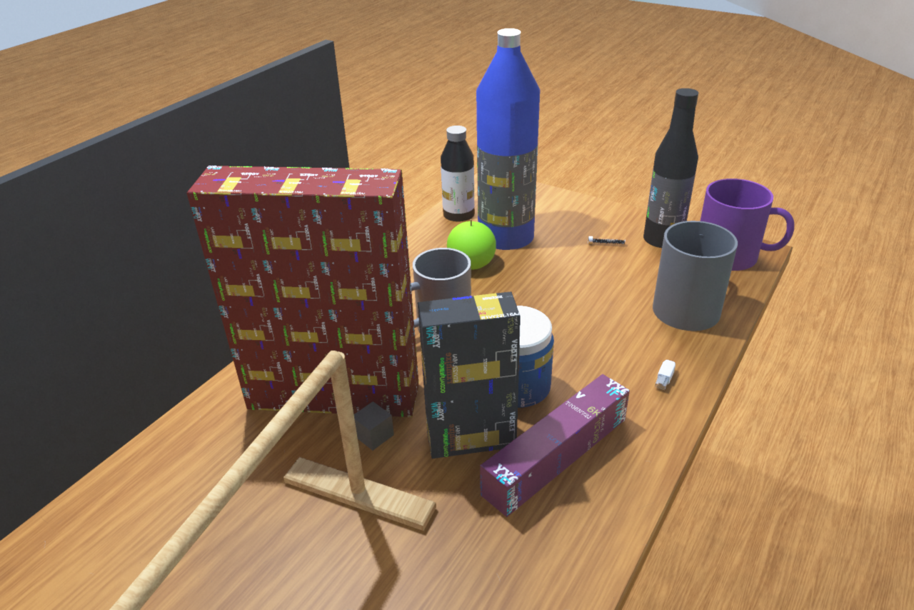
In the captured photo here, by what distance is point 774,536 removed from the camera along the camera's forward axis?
162.0cm

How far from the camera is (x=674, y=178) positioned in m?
1.037

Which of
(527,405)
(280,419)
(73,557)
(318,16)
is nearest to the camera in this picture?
(280,419)

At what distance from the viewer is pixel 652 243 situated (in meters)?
1.111

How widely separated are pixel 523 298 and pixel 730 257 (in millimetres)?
274

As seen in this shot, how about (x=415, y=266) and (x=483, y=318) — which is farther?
(x=415, y=266)

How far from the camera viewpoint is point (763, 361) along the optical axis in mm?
2083

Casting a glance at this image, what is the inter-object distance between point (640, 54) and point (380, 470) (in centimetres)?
396.9

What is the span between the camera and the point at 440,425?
0.757 meters

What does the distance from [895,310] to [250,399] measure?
2123 mm

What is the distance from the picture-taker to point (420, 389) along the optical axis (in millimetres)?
873

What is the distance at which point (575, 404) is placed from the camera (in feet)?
2.558

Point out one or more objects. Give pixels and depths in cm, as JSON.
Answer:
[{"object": "bolt", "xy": [605, 241], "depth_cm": 111.4}, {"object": "box", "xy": [470, 372], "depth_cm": 72.0}]

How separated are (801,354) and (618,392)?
5.055 ft

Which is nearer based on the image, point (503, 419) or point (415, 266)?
point (503, 419)

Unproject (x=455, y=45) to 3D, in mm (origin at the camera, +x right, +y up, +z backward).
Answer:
(-7, 1576, -4446)

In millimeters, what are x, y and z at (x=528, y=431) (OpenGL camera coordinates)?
(74, -130, -750)

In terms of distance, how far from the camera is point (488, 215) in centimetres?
109.1
